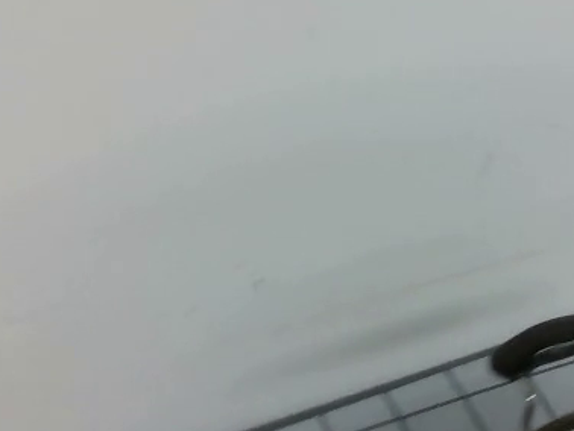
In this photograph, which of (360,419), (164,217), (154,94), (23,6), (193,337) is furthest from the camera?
(360,419)

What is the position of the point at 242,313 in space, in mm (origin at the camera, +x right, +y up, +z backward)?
(-26, -57, -535)

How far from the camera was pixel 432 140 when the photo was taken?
0.500 meters

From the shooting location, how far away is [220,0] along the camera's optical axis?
15.46 inches

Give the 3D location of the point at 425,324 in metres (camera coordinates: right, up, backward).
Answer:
(0.092, -0.072, -0.603)

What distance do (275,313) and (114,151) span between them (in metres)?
0.165

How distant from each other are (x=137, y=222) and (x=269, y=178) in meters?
0.071

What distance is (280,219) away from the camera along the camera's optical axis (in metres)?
0.496

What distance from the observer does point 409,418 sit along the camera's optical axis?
0.614m

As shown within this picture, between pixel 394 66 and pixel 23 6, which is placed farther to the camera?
pixel 394 66

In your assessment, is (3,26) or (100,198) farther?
(100,198)

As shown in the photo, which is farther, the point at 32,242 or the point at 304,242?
the point at 304,242

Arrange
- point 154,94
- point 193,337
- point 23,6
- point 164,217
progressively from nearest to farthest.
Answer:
point 23,6 → point 154,94 → point 164,217 → point 193,337

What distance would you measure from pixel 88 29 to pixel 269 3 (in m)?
0.078

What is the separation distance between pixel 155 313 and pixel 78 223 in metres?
0.083

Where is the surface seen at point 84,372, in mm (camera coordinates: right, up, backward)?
(-114, -89, -517)

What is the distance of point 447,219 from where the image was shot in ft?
1.792

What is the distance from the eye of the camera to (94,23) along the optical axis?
379 millimetres

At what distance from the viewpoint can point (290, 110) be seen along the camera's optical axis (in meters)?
0.448

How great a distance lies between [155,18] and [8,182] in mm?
102

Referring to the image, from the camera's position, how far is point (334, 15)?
41.9 centimetres

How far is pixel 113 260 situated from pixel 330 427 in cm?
21.8

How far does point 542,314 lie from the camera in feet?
2.102
